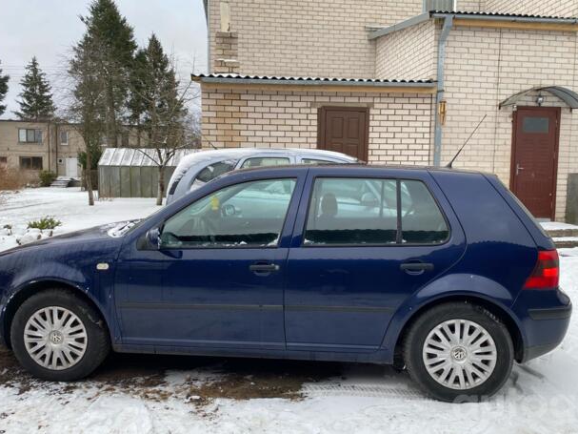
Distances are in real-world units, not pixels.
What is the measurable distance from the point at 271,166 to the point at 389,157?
6.89 meters

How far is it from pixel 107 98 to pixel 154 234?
25.6 m

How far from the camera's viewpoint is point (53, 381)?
3.80 m

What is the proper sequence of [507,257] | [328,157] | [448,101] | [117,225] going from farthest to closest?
[448,101]
[328,157]
[117,225]
[507,257]

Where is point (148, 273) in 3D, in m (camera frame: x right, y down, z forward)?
(-0.99, 0.39, 3.64)

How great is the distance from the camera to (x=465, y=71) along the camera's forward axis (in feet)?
33.7

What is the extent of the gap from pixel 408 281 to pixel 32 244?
282 centimetres

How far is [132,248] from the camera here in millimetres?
3673

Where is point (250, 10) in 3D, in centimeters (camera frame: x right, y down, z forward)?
(-100, -540, 1361)

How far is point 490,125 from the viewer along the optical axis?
1050cm

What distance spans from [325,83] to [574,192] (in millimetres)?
5666

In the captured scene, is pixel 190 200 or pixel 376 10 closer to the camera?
pixel 190 200

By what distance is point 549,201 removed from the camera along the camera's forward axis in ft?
35.5

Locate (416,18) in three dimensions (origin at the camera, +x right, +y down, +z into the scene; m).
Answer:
(2.63, -4.08, 10.75)

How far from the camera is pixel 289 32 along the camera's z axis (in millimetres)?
13820

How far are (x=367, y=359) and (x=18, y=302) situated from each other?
2.57 metres

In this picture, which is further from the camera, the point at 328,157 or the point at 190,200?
the point at 328,157

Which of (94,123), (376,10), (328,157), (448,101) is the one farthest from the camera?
(94,123)

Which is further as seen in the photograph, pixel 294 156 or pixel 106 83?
pixel 106 83

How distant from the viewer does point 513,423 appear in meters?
3.30

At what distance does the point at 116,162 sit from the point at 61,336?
25.2 metres

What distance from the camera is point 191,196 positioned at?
12.3 feet

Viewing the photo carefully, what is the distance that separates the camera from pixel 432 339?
353 cm
